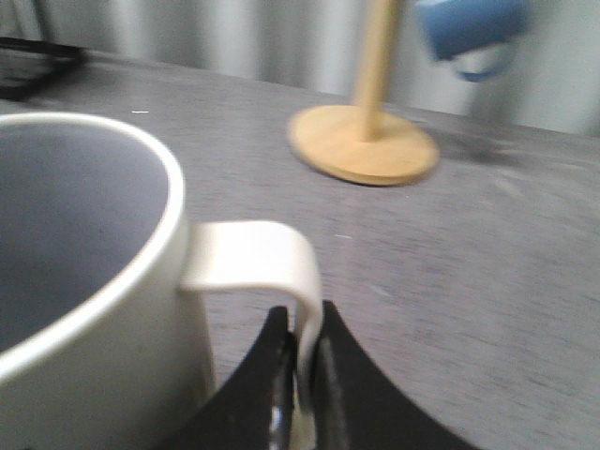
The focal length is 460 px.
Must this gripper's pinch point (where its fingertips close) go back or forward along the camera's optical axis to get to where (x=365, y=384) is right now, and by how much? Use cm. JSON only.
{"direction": "back", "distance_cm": 4.0}

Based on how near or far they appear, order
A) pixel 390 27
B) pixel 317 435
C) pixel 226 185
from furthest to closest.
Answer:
pixel 226 185 > pixel 390 27 > pixel 317 435

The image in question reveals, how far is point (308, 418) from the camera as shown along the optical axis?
0.108m

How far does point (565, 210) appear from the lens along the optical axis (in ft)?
1.123

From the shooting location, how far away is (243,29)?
0.516 m

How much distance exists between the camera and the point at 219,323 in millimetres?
226

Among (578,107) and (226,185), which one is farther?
(578,107)

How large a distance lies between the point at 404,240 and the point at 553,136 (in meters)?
0.252

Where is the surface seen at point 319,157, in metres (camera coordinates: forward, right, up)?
(0.349, 0.012, 0.044)

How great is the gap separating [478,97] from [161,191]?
0.452m

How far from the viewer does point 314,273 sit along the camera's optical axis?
0.091 meters

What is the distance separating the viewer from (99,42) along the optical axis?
539 mm

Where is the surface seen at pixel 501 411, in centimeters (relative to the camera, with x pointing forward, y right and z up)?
(20.1, 8.6, -8.5)

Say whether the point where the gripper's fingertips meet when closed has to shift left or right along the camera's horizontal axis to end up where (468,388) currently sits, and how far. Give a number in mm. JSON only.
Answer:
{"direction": "right", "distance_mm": 74}

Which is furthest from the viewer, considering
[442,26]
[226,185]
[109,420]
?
[226,185]

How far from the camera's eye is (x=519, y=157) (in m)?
0.409

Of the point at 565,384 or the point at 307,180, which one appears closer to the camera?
the point at 565,384

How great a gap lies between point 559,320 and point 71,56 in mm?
505

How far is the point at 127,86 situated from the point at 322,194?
0.262 meters

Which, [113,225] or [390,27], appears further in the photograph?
[390,27]

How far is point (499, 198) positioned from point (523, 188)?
30mm

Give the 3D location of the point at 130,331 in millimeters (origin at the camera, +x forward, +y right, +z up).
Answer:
(70, -26, -18)

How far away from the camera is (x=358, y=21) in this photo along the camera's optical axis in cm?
45.4

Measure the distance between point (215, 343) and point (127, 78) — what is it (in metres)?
0.368

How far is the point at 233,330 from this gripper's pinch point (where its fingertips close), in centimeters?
11.5

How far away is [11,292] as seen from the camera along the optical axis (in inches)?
4.70

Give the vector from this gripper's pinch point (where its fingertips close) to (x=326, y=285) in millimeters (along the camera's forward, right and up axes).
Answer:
(139, 12, -7)
